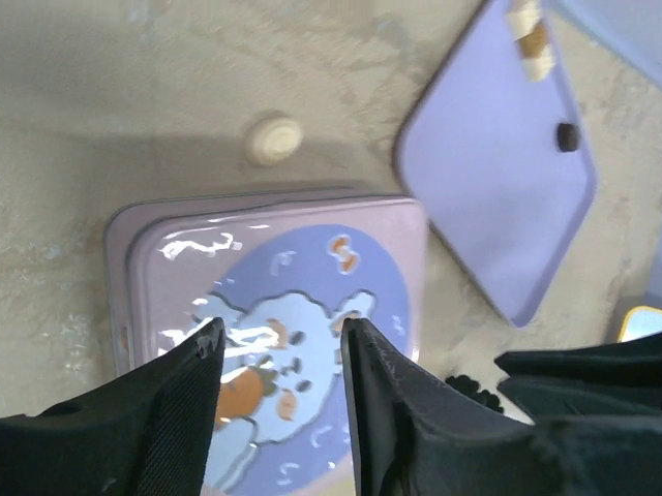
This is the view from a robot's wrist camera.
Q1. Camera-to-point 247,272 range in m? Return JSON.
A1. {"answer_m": 0.21}

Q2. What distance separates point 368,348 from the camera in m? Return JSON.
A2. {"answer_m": 0.12}

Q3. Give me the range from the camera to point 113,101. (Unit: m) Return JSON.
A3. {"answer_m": 0.21}

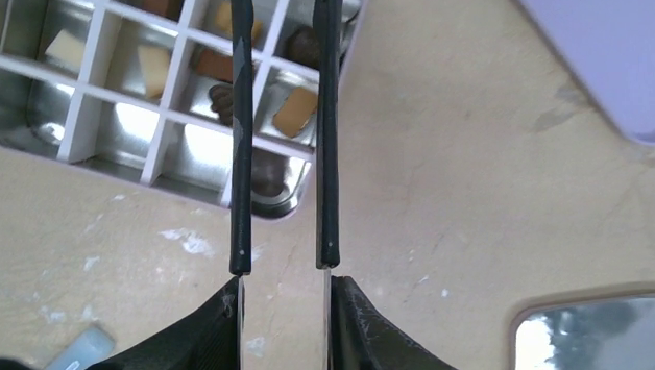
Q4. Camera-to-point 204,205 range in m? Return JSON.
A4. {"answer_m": 0.26}

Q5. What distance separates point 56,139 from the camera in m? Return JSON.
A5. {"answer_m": 0.29}

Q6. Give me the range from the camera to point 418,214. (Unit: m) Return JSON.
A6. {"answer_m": 0.34}

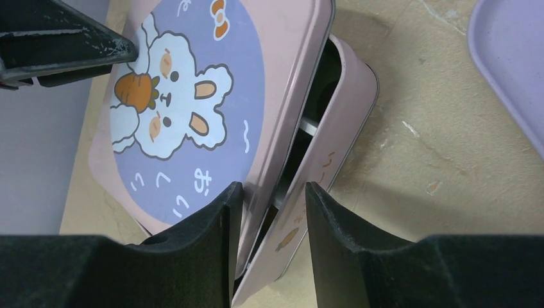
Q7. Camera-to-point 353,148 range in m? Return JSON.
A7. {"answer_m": 0.18}

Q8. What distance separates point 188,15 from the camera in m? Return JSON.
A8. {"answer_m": 0.18}

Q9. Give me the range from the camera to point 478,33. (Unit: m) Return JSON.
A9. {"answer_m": 0.14}

